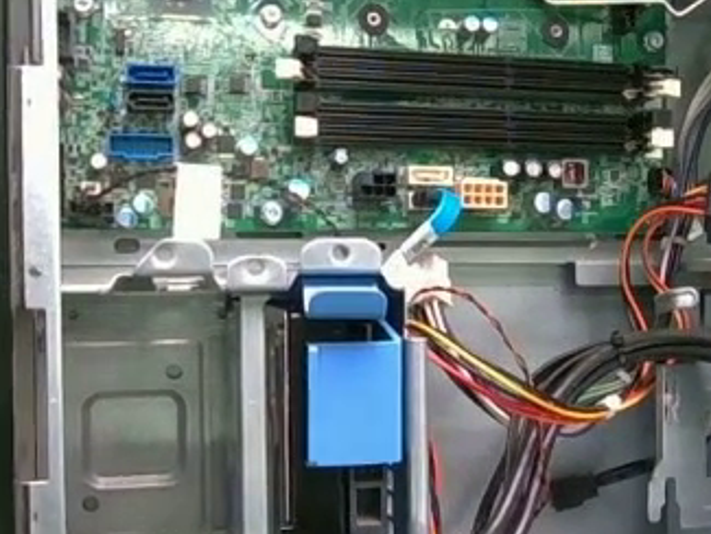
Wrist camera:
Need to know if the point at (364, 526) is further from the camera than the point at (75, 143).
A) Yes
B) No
B)
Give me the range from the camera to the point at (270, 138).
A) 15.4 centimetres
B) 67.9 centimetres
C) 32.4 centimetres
C)
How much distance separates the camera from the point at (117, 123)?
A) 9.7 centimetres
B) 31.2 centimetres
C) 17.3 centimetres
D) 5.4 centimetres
B)
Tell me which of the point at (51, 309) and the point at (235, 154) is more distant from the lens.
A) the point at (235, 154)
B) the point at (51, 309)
A)
